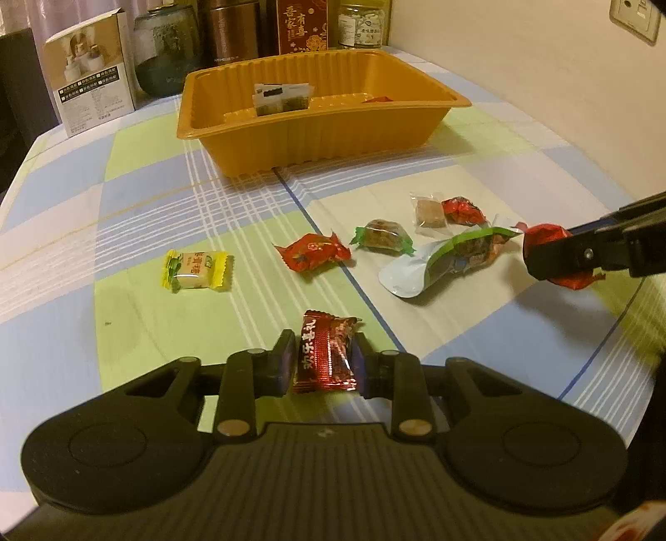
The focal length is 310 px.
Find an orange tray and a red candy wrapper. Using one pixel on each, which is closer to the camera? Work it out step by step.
Orange tray: at (338, 125), depth ≈ 24.5 cm
Red candy wrapper: at (324, 368), depth ≈ 14.8 cm
Depths: 14.8 < 24.5
Closer to the camera: red candy wrapper
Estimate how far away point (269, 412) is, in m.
0.146
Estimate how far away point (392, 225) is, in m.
0.210
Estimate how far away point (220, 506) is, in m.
0.037
